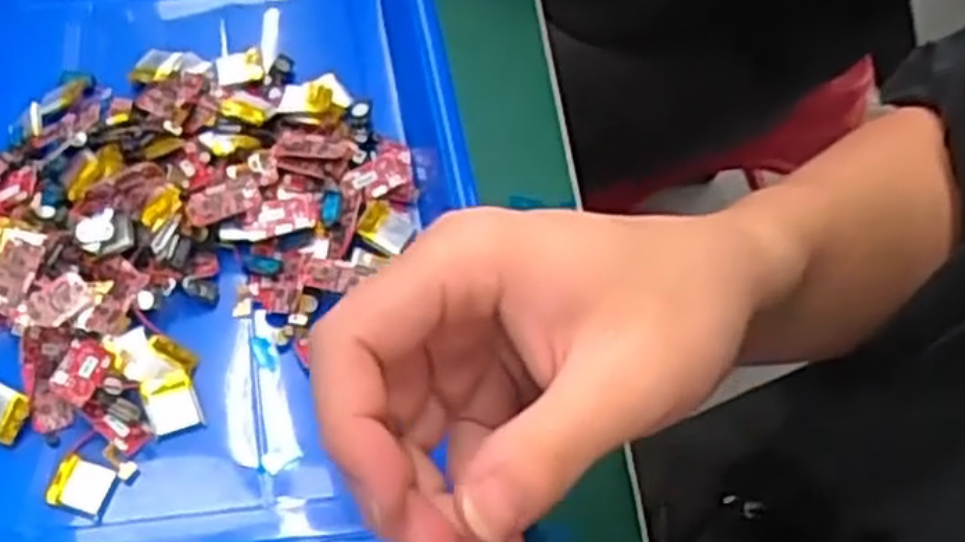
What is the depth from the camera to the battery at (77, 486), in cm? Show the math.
Opposite edges: (52, 475), (109, 498)
Physical size across the line of sight ≈ 2.2 cm
Apparent size = √((109 − 52)² + (498 − 475)²) = 61 px
Focal length ≈ 950 px
Depth = focal length × physical size ÷ apparent size = 950 × 2.2 ÷ 61 = 34.3 cm
